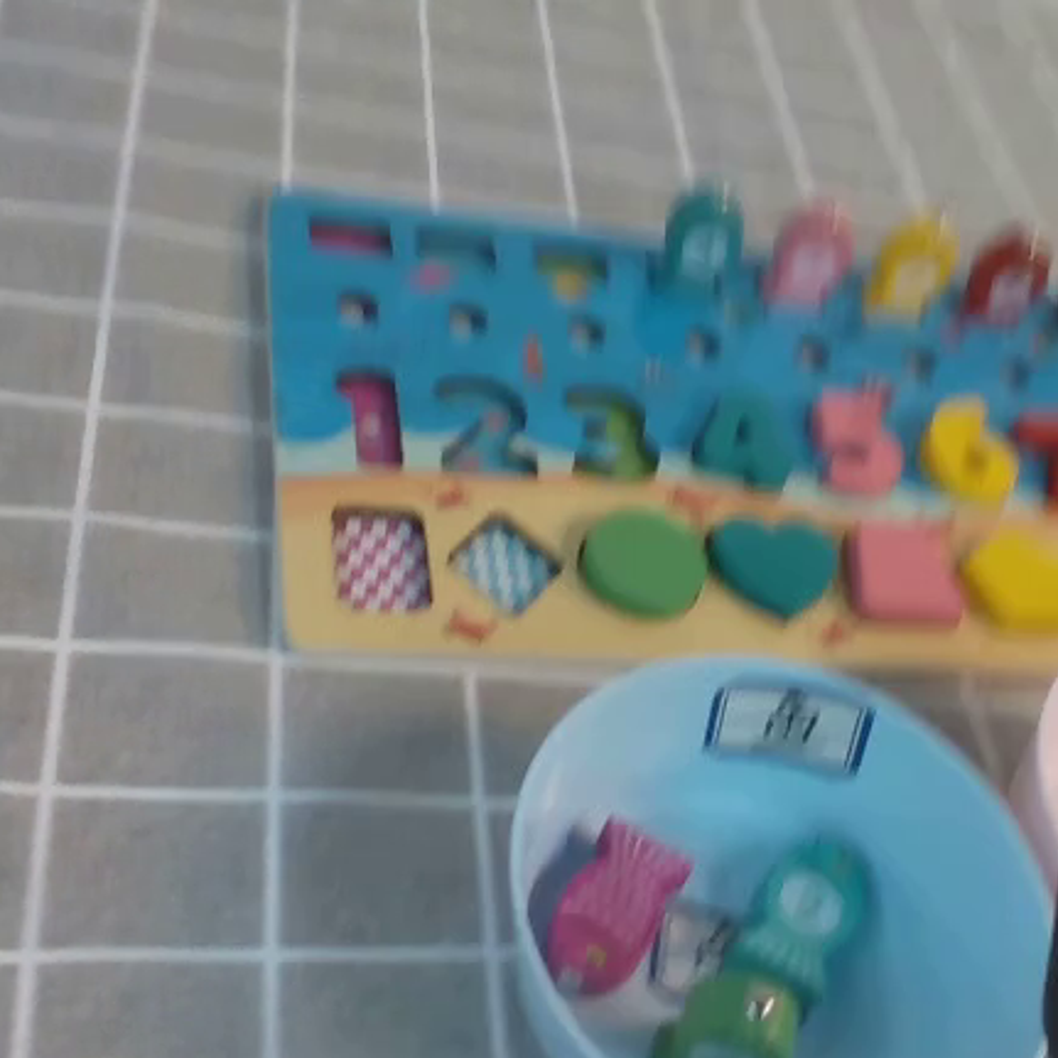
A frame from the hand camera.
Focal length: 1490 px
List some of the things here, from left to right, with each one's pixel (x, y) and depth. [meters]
- pink toy figure: [607, 919], 0.325 m
- green oval puzzle piece: [641, 563], 0.396 m
- green toy figure: [705, 227], 0.476 m
- teal heart puzzle piece: [781, 570], 0.409 m
- pink toy figure: [813, 249], 0.492 m
- pink toy figure: [862, 457], 0.450 m
- pink square puzzle piece: [894, 570], 0.421 m
- yellow pentagon puzzle piece: [975, 465], 0.464 m

